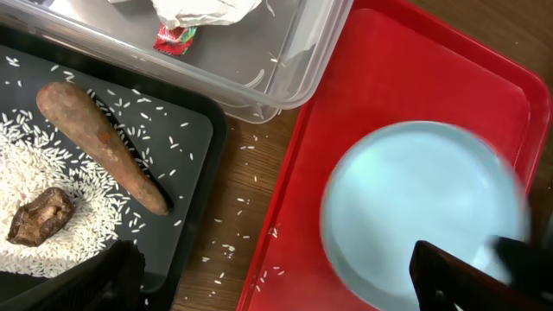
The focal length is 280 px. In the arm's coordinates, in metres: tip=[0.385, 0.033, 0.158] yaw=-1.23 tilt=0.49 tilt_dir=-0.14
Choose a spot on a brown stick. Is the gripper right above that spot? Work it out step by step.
Brown stick: pixel (67, 108)
Going straight down, the gripper lands at: (232, 187)
Error right in the image ≈ -0.119 m
Error up in the image ≈ 0.063 m
Image right, in the arm's axes = (cos(yaw), sin(yaw)) = (cos(-1.23), sin(-1.23)) = (0.334, -0.942)
Image up, in the arm's axes = (-sin(yaw), cos(yaw)) = (0.942, 0.334)
Move = error right × image right + error up × image up = -0.119 × (0.334, -0.942) + 0.063 × (0.942, 0.334) = (0.020, 0.133) m
Target = tip + move = (0.385, 0.033) + (0.020, 0.133) = (0.405, 0.166) m
Length of the move = √(0.020² + 0.133²) = 0.134 m
Lined up (within 0.02 m)? 0.134 ≥ 0.02, so no
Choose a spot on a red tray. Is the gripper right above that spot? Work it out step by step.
Red tray: pixel (411, 72)
Going straight down, the gripper lands at: (232, 187)
Error right in the image ≈ 0.188 m
Error up in the image ≈ 0.118 m
Image right, in the arm's axes = (cos(yaw), sin(yaw)) = (cos(-1.23), sin(-1.23)) = (0.334, -0.942)
Image up, in the arm's axes = (-sin(yaw), cos(yaw)) = (0.942, 0.334)
Move = error right × image right + error up × image up = 0.188 × (0.334, -0.942) + 0.118 × (0.942, 0.334) = (0.174, -0.138) m
Target = tip + move = (0.385, 0.033) + (0.174, -0.138) = (0.559, -0.105) m
Length of the move = √(0.174² + (-0.138)²) = 0.222 m
Lined up (within 0.02 m)? 0.222 ≥ 0.02, so no
